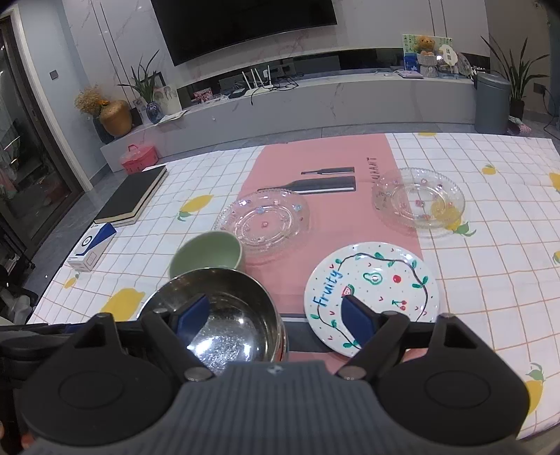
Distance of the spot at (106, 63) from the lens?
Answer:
I'd estimate 156.6 cm.
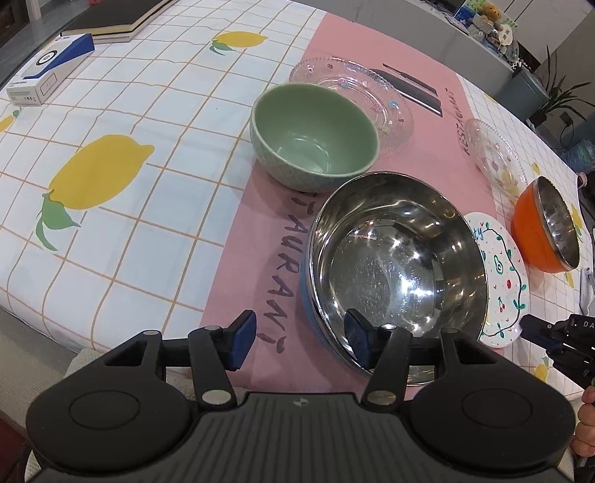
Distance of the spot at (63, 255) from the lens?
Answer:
I'd estimate 15.5 cm.
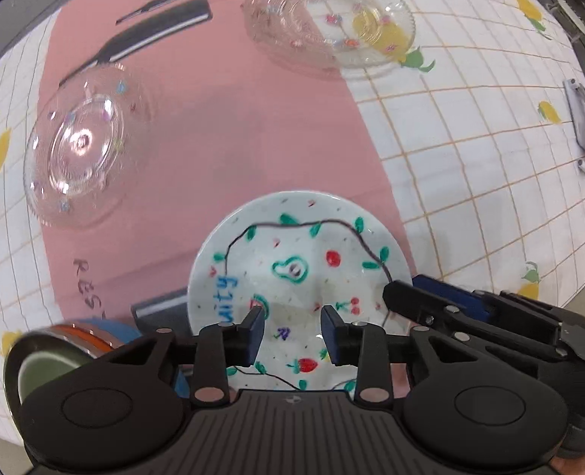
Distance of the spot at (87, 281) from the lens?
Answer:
I'd estimate 17.7 cm.
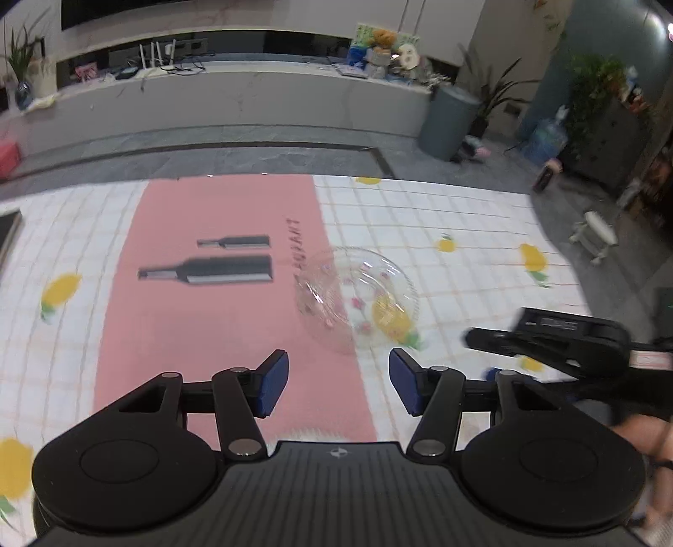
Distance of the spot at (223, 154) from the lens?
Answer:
I'd estimate 121.7 cm.
